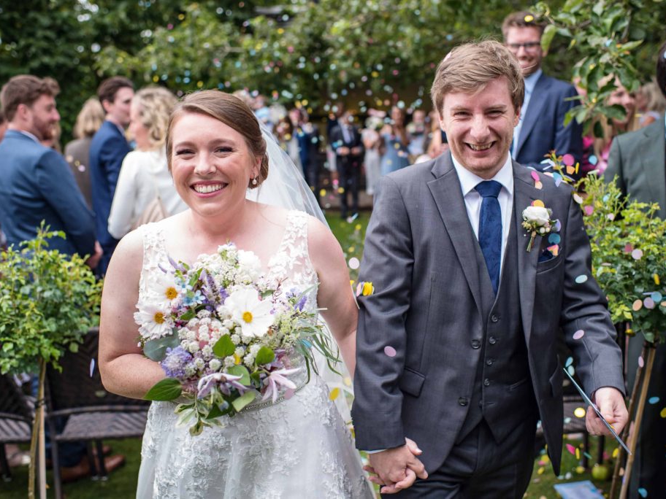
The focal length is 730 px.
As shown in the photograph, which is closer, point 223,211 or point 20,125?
point 223,211

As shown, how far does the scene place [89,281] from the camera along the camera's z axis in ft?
12.7

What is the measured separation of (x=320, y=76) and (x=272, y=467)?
39.4 feet

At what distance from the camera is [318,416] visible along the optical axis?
2627mm

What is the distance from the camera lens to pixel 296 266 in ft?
8.62

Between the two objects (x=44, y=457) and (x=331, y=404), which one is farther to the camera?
(x=44, y=457)

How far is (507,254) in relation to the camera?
8.13 ft

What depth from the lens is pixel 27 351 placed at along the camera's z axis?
3.43m

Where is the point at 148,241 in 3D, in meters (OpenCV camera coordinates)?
(-0.66, -0.03, 2.63)

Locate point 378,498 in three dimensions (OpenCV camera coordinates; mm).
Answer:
(234, 1277, 3732)

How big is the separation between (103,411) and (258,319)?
7.75 feet

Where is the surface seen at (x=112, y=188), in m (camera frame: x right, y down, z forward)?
(-1.88, -0.52, 6.27)

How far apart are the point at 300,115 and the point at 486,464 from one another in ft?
40.3

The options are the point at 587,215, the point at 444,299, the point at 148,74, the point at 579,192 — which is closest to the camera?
the point at 444,299

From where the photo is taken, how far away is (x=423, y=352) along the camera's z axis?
2461mm

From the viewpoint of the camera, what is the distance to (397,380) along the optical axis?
7.93ft

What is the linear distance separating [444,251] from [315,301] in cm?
52

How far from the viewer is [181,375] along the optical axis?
84.2 inches

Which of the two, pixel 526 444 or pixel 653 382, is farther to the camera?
pixel 653 382

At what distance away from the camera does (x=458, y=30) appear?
993 centimetres

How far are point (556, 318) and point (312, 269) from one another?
886 millimetres

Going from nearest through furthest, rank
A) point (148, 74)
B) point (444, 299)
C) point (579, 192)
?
point (444, 299), point (579, 192), point (148, 74)

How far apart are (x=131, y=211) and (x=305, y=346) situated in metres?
3.31
